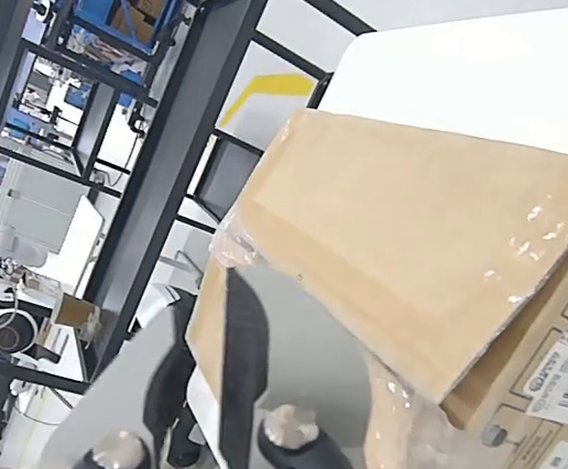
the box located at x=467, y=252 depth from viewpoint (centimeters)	26.4
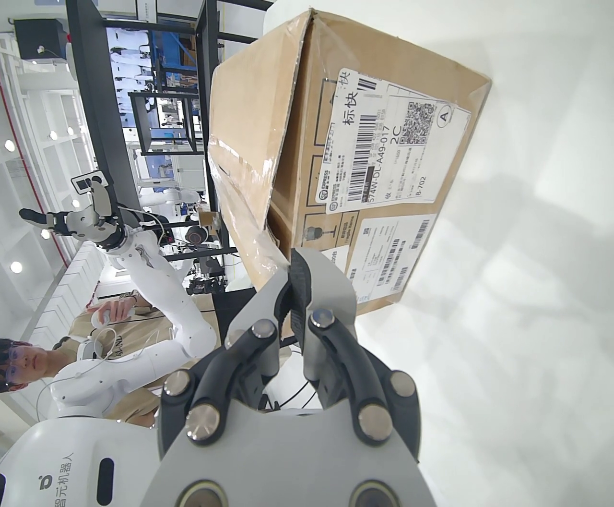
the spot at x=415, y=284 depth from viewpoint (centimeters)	27.3
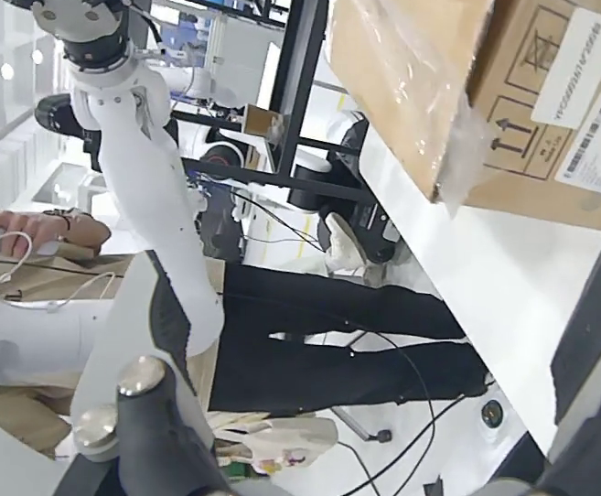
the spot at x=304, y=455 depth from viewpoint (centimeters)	143.8
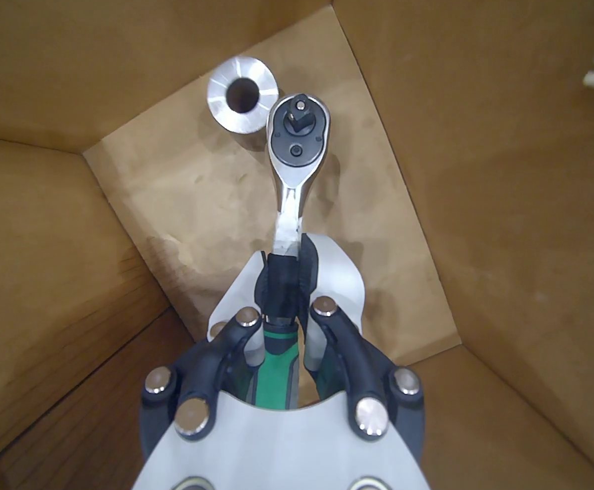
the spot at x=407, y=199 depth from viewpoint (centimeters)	18.8
